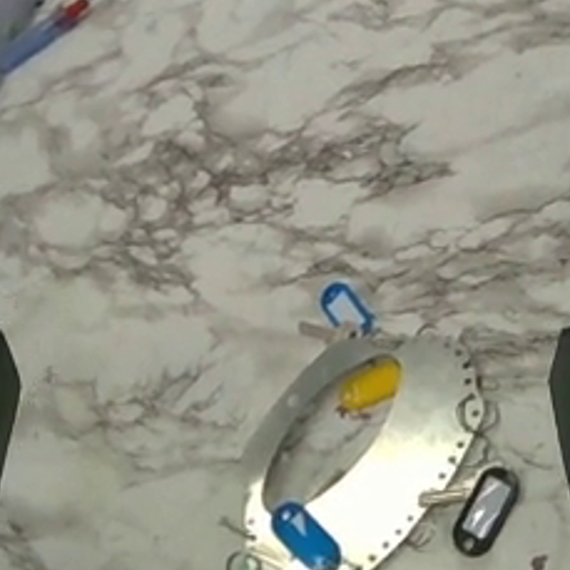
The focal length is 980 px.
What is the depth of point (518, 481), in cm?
50.6
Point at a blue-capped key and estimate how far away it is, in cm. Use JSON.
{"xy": [299, 533], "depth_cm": 53.9}
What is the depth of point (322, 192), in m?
0.689
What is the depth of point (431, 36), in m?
0.716
